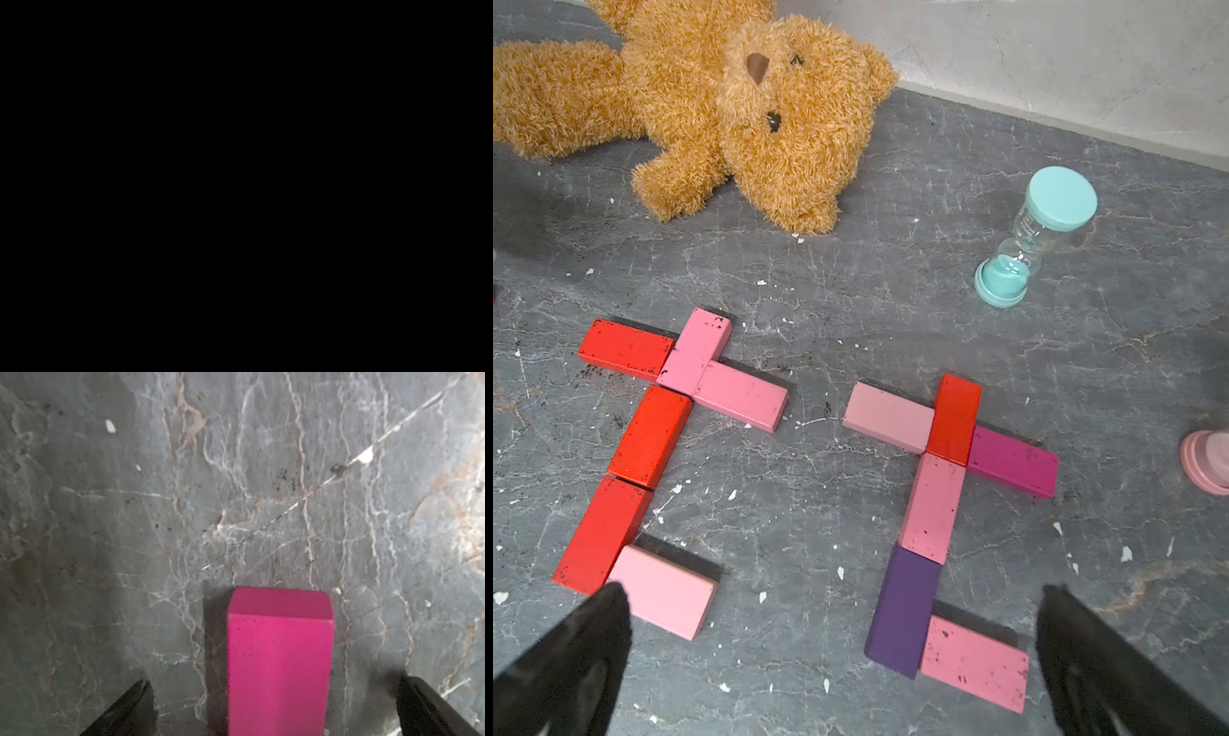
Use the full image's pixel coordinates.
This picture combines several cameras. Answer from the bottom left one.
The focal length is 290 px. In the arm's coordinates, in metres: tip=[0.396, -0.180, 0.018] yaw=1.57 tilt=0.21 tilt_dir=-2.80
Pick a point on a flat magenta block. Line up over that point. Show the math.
Flat magenta block: pixel (279, 693)
Spot straight below the gripper: (278, 701)
Offset right in the image ≈ 0.001 m
Offset up in the image ≈ 0.012 m
Image right, in the arm's axes = (cos(yaw), sin(yaw)) = (cos(1.57), sin(1.57)) = (0.001, 1.000)
Image up, in the arm's axes = (-sin(yaw), cos(yaw)) = (-1.000, 0.001)
Move = offset right × image right + offset up × image up = 0.001 × (0.001, 1.000) + 0.012 × (-1.000, 0.001) = (-0.012, 0.001) m
Target = tip + move = (0.396, -0.180) + (-0.012, 0.001) = (0.384, -0.179) m
Distance to move = √((-0.012)² + 0.001²) = 0.012 m
Lined up to begin with (within 0.02 m)? 0.012 < 0.02, so yes
